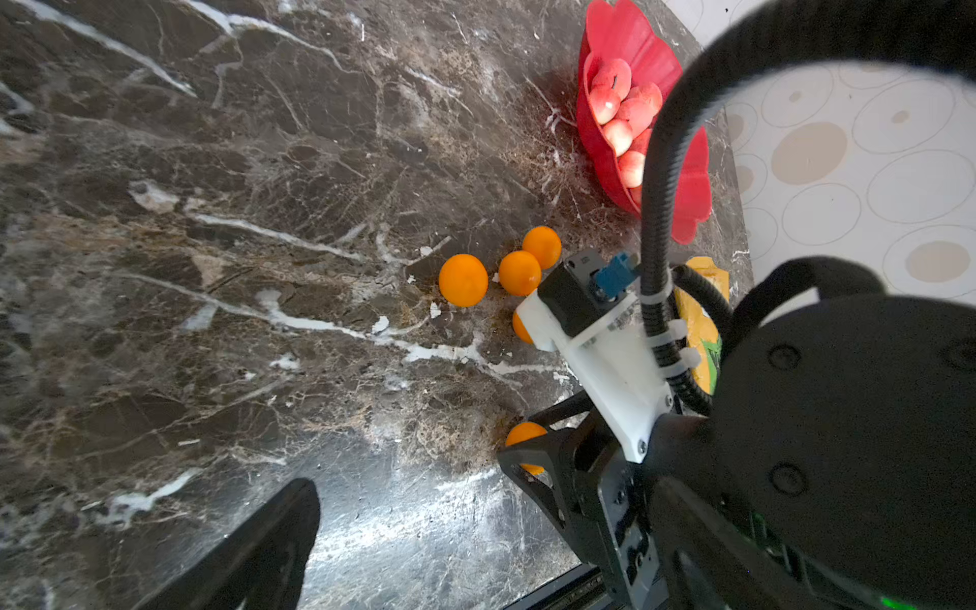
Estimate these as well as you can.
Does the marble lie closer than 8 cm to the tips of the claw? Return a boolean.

false

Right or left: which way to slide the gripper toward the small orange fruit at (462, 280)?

left

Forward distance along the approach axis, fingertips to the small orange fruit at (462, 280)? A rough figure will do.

approx. 14 cm

